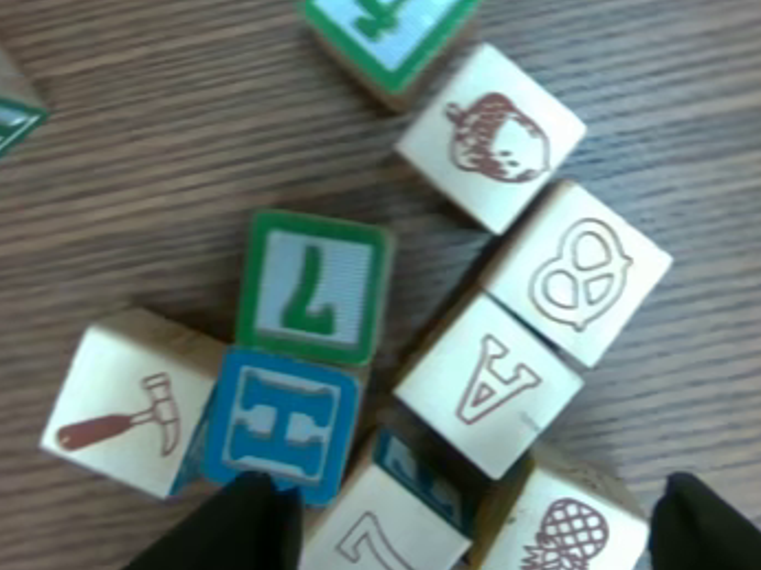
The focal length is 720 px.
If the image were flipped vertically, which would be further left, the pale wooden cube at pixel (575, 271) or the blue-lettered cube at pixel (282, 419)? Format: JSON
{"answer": "the blue-lettered cube"}

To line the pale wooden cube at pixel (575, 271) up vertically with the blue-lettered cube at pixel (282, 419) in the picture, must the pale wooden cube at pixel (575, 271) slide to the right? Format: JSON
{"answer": "no"}

